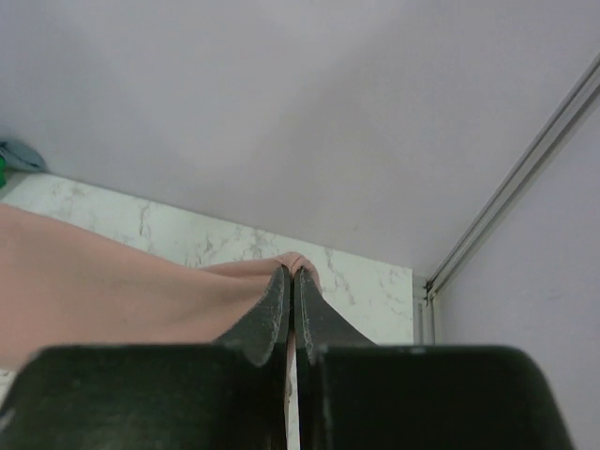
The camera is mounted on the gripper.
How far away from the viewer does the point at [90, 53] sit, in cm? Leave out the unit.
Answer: 60.9
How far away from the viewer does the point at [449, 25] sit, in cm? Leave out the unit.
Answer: 48.1
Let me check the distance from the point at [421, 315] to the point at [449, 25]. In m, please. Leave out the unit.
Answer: 0.540
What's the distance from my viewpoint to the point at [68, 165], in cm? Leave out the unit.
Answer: 81.2
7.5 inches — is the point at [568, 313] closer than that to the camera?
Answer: no
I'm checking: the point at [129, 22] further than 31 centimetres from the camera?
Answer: yes
